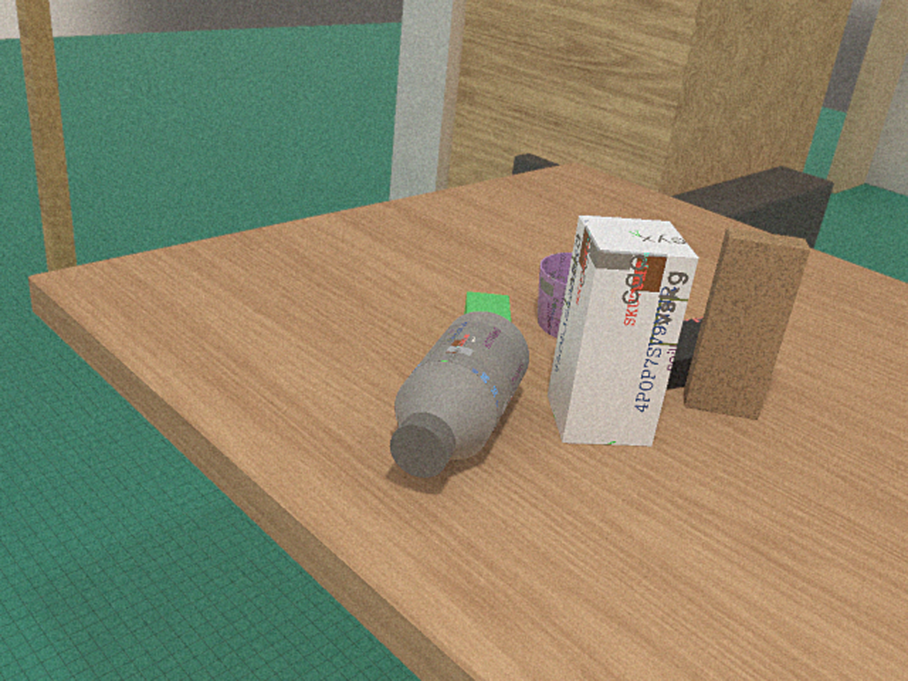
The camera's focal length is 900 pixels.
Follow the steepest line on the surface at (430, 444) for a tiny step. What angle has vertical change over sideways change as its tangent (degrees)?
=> 90°
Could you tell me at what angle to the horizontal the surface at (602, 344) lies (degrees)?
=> 90°
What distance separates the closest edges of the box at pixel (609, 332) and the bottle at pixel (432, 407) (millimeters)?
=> 16 millimetres
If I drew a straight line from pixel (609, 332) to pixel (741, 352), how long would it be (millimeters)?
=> 106 millimetres
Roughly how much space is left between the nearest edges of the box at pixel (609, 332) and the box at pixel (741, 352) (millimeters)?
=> 33 millimetres
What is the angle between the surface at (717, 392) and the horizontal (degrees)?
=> 90°
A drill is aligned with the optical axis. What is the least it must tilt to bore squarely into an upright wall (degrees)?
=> 28°
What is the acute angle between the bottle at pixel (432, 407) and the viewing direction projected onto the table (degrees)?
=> 16°
